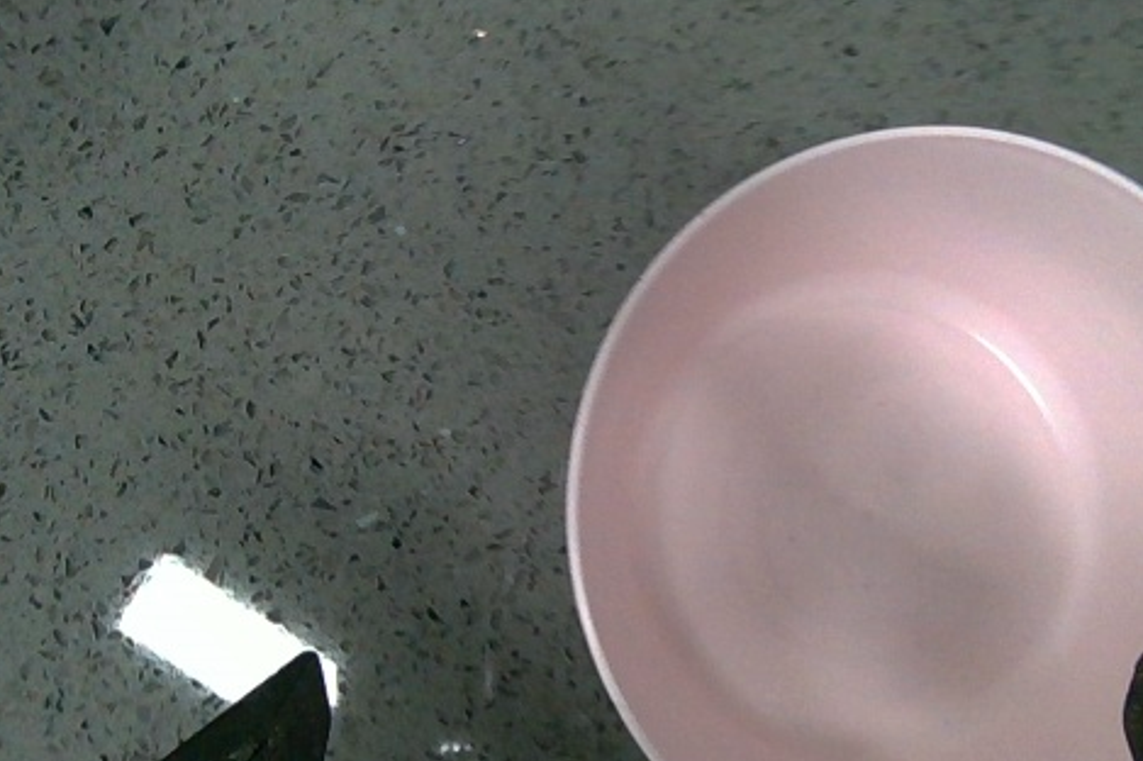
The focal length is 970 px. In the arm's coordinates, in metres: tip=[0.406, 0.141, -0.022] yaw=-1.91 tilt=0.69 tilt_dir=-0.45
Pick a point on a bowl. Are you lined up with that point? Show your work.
Bowl: at (946, 435)
Spot straight below the gripper: (654, 660)
Error right in the picture ≈ 0.061 m
Error up in the picture ≈ 0.043 m
Picture right, in the arm's axes = (cos(yaw), sin(yaw)) = (cos(-1.91), sin(-1.91)) = (-0.333, -0.943)
Picture up, in the arm's axes = (-sin(yaw), cos(yaw)) = (0.943, -0.333)
Move = error right · picture right + error up · picture up = 0.061 · (-0.333, -0.943) + 0.043 · (0.943, -0.333) = (0.020, -0.072) m
New position = tip + move = (0.406, 0.141) + (0.020, -0.072) = (0.426, 0.069) m
Distance to move = √(0.020² + (-0.072)²) = 0.075 m
Lined up (within 0.02 m)? 0.075 ≥ 0.02, so no
